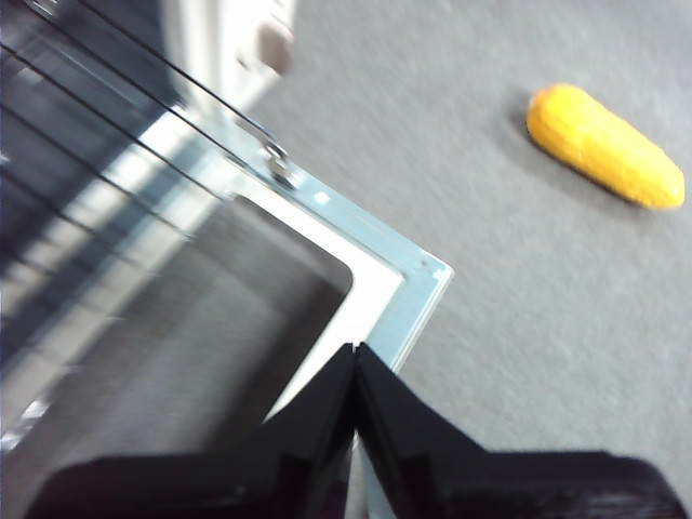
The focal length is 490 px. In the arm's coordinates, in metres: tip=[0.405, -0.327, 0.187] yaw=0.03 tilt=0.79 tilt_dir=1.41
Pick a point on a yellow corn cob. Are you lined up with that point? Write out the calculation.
Yellow corn cob: at (607, 147)
Going straight down, the gripper lands at: (300, 434)
Offset right in the picture ~ 0.212 m
Offset up in the picture ~ 0.199 m
Picture right, in the arm's axes = (cos(yaw), sin(yaw)) = (cos(0.03), sin(0.03)) = (1.000, 0.030)
Picture up, in the arm's axes = (-sin(yaw), cos(yaw)) = (-0.030, 1.000)
Move = offset right * picture right + offset up * picture up = 0.212 * (1.000, 0.030) + 0.199 * (-0.030, 1.000) = (0.206, 0.205) m
New position = tip + move = (0.405, -0.327) + (0.206, 0.205) = (0.611, -0.122) m
Length of the move = sqrt(0.206**2 + 0.205**2) = 0.291 m
Lined up (within 0.02 m)? 0.291 >= 0.02, so no
